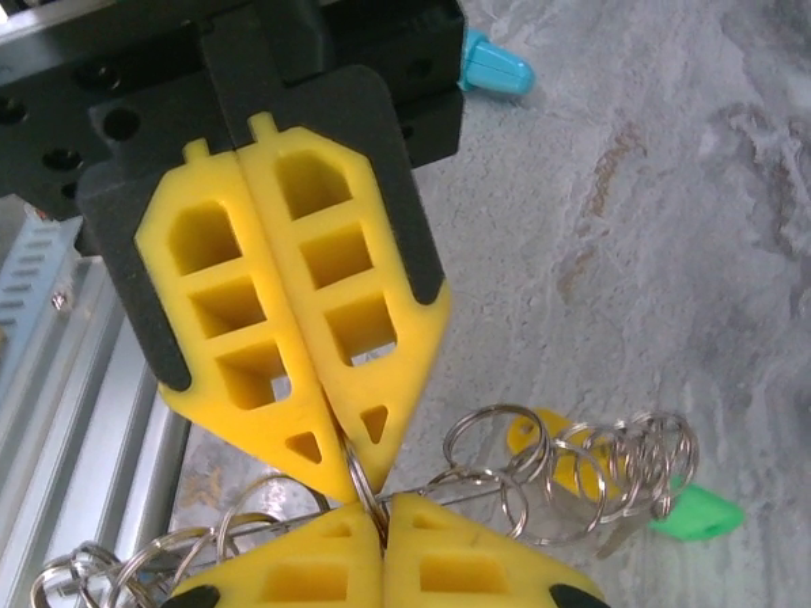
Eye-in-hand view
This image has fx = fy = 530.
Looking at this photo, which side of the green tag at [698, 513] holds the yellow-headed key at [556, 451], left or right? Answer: left
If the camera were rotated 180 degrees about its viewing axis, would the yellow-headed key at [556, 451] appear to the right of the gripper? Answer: no
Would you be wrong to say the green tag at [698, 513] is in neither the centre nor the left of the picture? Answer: no
